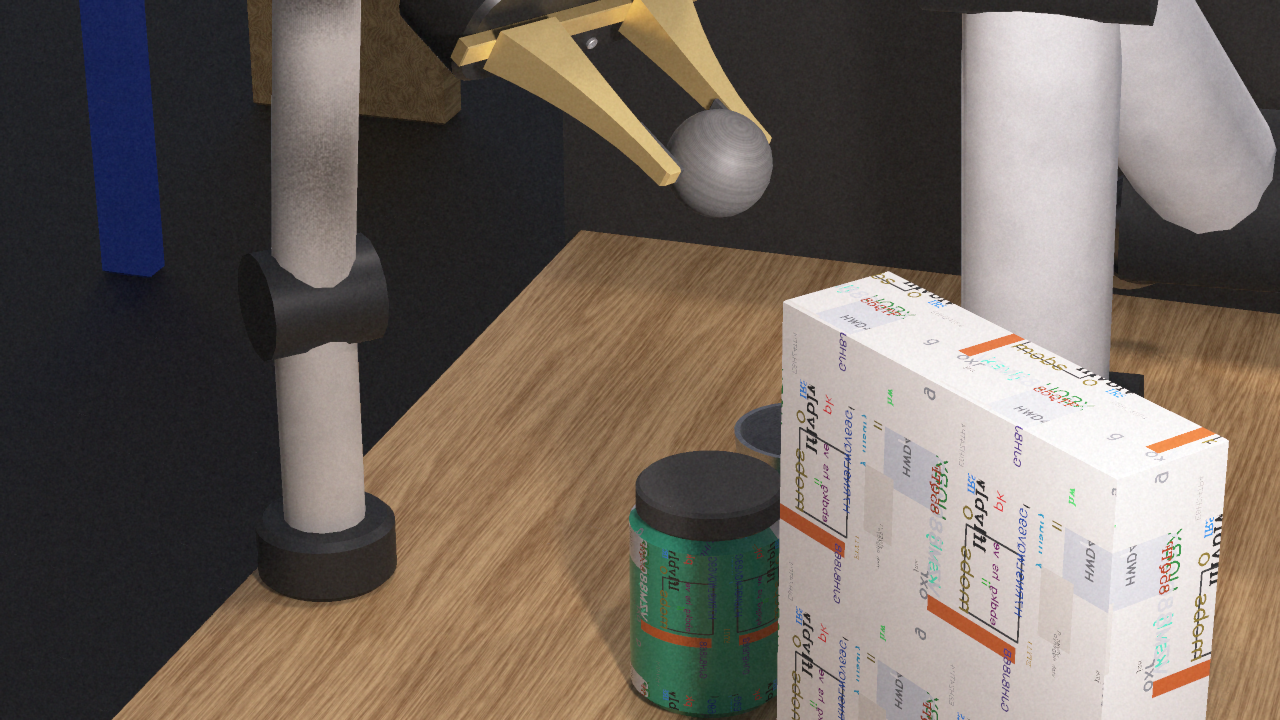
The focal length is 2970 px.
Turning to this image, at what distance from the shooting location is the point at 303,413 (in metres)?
1.54

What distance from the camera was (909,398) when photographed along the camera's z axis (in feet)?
3.77

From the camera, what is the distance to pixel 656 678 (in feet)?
4.79

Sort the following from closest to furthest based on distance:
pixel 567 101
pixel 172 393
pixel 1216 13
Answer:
pixel 567 101
pixel 1216 13
pixel 172 393

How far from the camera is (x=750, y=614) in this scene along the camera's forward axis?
1439mm

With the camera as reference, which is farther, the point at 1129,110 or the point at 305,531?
the point at 305,531

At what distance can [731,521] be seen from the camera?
141.8 centimetres

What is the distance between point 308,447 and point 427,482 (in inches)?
6.40

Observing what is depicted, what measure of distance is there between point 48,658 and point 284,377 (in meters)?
1.29

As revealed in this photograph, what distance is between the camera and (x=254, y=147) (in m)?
4.00

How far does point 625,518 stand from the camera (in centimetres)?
166.0

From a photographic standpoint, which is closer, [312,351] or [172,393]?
[312,351]

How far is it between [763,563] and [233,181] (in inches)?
99.92

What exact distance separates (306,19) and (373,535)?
29.4 centimetres

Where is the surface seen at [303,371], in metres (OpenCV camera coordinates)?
(-0.173, 0.006, 1.533)

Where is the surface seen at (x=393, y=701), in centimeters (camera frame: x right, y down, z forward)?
(-12.3, 17.0, 148.0)

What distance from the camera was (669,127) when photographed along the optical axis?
78.96 inches

